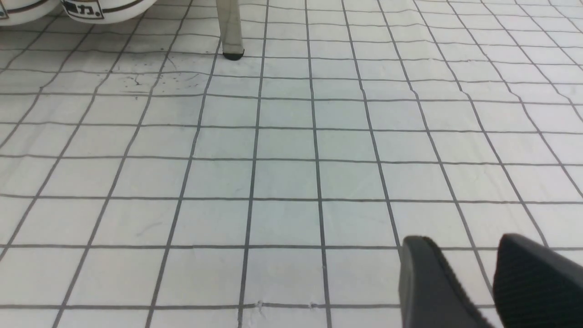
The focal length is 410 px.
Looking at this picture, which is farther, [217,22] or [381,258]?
[217,22]

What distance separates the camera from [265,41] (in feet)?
1.709

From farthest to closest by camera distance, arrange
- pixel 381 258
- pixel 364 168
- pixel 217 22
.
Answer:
pixel 217 22
pixel 364 168
pixel 381 258

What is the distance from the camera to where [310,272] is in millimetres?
281

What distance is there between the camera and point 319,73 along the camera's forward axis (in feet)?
1.533

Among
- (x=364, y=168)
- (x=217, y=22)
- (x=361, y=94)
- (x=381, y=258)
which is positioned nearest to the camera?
(x=381, y=258)

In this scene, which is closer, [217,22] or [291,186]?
[291,186]

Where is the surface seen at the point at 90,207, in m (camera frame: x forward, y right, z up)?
(0.318, -0.160, -0.028)

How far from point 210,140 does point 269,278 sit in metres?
0.154

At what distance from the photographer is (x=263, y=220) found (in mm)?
312

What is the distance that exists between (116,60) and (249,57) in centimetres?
15.3

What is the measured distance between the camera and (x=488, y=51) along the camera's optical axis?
516 millimetres

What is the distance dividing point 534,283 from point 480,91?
39.8 centimetres

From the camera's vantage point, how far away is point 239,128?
392mm

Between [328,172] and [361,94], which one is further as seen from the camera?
[361,94]

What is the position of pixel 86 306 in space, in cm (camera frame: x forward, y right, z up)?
(9.2, -4.7, -3.0)

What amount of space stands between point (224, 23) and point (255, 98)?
0.102m

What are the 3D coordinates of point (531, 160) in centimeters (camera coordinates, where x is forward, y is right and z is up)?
(37.1, 20.7, 1.0)

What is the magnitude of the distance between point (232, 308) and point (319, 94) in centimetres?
25.2

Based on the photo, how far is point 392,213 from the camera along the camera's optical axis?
12.63 inches

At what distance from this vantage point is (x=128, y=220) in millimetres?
309

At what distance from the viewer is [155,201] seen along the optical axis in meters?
0.324

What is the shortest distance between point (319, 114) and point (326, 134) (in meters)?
0.032
